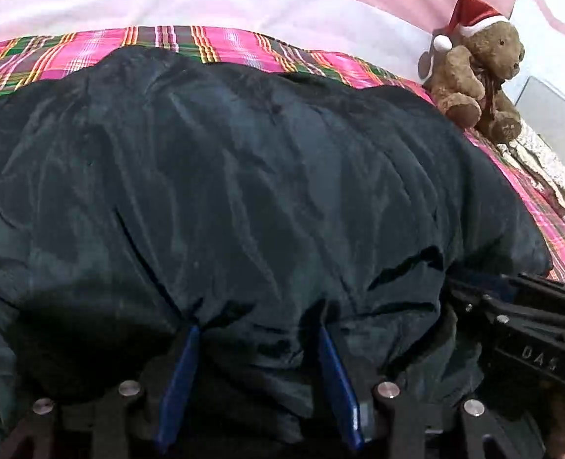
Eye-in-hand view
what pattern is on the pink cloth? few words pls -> multicoloured plaid
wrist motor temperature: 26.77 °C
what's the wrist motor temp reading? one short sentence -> The wrist motor temperature is 26.77 °C.
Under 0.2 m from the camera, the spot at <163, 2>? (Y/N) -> N.
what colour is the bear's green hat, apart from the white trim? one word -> Red
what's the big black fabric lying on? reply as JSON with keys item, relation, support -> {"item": "black fabric", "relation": "on", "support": "pink cloth"}
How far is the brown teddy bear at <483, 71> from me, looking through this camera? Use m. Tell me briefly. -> 0.64 m.
